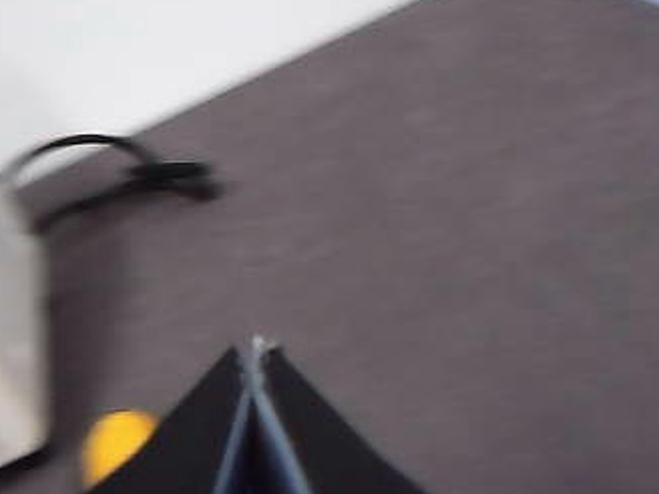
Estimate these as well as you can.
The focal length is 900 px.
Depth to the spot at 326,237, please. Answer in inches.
23.3 in
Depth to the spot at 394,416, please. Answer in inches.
17.9 in
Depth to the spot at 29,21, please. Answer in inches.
29.3 in
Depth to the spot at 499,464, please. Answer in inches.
16.3 in
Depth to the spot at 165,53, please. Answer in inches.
31.6 in
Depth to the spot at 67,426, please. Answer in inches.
20.4 in
